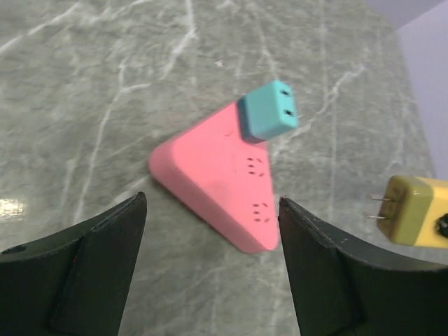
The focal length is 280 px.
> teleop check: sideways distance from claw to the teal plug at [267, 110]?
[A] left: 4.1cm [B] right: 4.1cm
B
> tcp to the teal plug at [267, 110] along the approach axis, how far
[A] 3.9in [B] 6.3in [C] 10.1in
A
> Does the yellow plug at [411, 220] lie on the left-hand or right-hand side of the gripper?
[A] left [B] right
B
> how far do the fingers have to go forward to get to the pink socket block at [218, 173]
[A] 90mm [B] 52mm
B
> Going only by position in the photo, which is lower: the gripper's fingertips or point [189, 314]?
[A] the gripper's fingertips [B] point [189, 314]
B
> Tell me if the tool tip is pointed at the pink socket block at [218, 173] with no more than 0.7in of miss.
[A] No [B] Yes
A
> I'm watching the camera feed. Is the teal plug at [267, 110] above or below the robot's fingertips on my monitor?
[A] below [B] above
B
